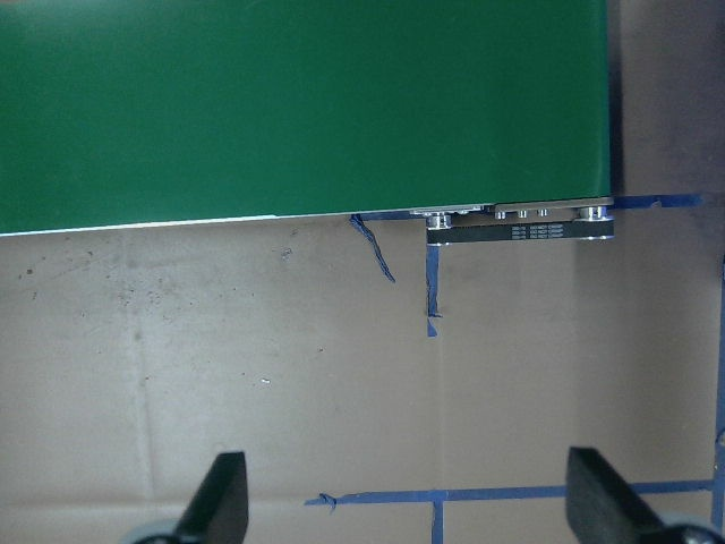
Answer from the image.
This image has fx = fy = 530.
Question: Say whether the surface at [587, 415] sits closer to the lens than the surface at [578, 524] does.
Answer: no

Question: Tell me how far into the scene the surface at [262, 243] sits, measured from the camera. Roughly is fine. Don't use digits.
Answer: seventeen inches

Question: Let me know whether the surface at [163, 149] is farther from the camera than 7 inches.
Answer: yes

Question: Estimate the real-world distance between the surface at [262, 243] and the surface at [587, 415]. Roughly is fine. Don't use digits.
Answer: twelve inches

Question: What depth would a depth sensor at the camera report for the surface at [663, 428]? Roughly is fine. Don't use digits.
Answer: seventeen inches

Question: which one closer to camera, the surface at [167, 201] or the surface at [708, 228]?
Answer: the surface at [167, 201]

